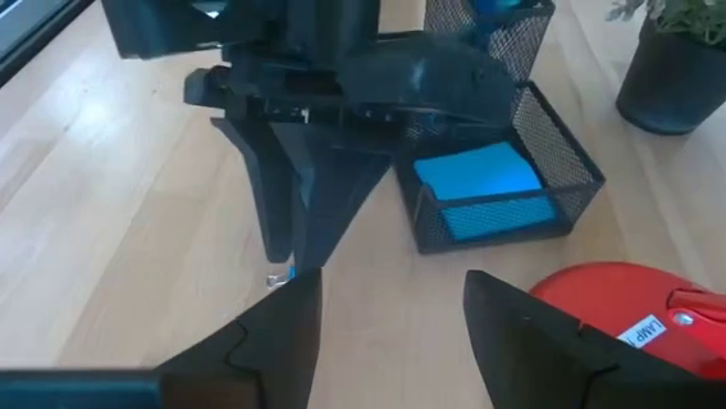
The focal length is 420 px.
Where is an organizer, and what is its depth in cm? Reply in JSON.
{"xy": [533, 213], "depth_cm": 25.9}
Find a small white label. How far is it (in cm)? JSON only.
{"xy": [651, 327], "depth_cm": 21.1}
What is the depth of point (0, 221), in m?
0.286
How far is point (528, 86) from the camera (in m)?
0.306
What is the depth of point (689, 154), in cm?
33.0
